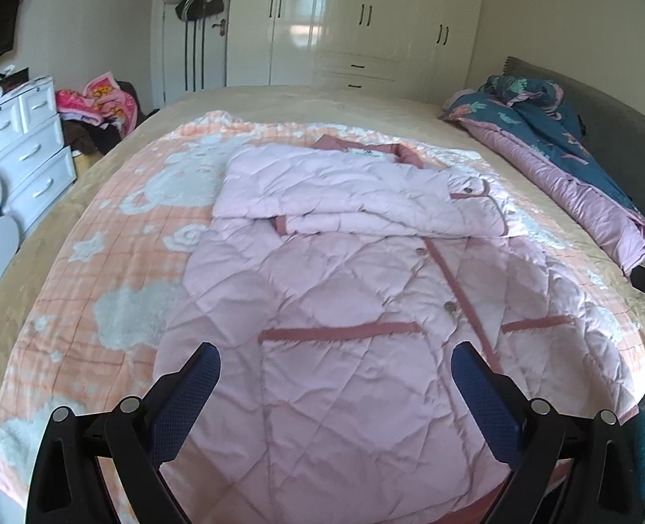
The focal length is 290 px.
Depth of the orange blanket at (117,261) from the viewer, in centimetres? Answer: It's about 30.3 centimetres away.
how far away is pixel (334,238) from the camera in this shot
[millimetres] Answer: About 346 millimetres from the camera.
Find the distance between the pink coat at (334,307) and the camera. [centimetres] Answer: 26.0 centimetres from the camera.
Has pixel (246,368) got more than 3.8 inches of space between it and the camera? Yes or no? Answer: yes
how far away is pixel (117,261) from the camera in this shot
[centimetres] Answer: Depth: 30.3 centimetres.
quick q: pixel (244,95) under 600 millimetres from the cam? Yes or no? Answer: no
